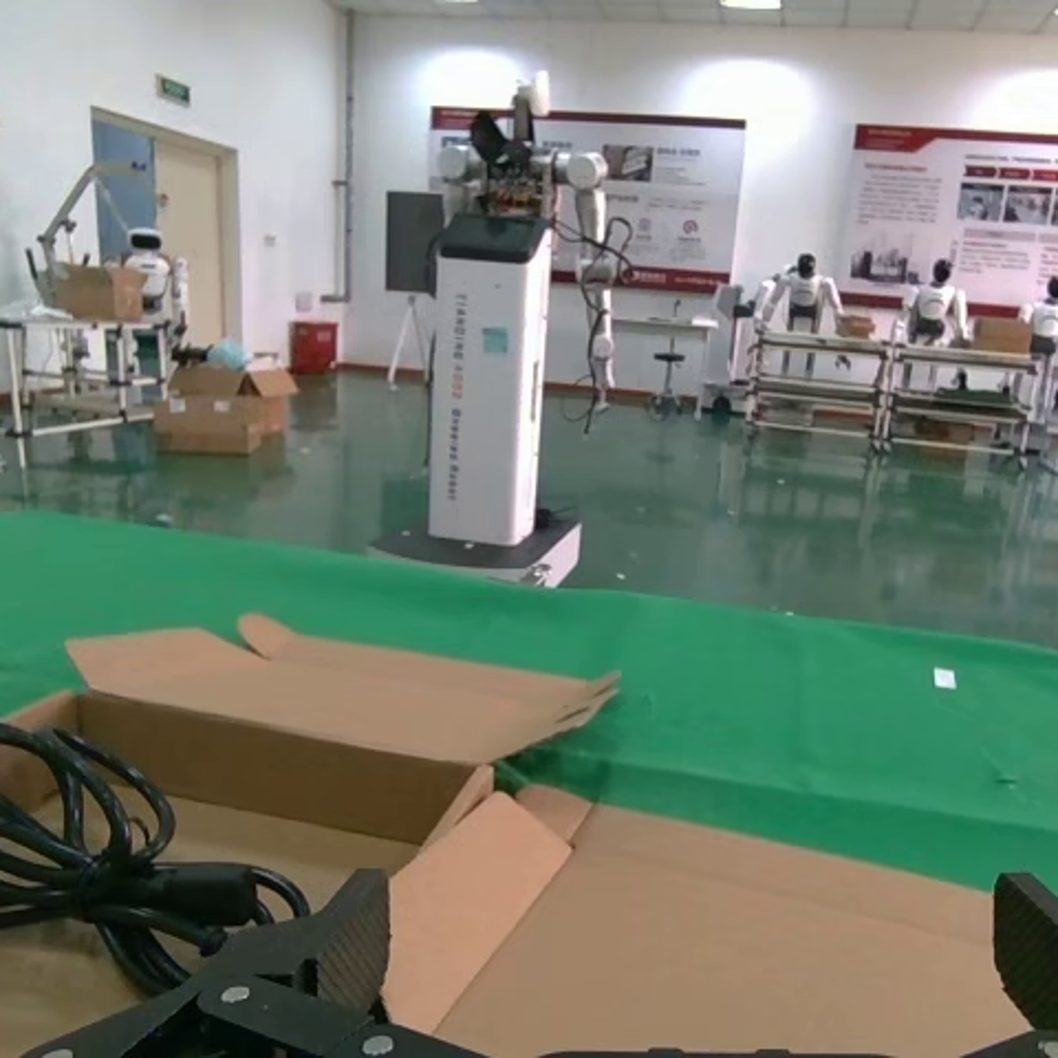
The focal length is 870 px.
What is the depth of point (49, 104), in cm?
489.9
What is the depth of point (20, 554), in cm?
81.5
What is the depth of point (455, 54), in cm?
658.2
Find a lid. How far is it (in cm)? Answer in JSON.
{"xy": [389, 704], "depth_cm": 58.2}
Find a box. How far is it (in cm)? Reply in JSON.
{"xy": [217, 413], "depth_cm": 477.6}
